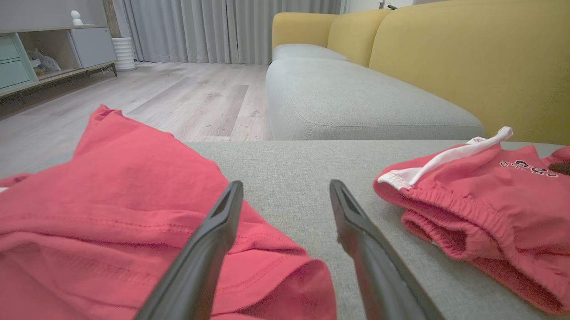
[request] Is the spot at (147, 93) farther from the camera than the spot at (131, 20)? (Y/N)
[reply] N.
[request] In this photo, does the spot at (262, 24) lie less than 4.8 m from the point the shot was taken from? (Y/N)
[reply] Y.
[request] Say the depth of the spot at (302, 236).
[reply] 0.17 m.
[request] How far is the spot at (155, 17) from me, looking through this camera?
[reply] 2.84 m.
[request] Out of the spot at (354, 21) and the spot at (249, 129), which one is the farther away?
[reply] The spot at (354, 21).
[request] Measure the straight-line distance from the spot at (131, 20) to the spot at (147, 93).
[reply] 1.99 m.
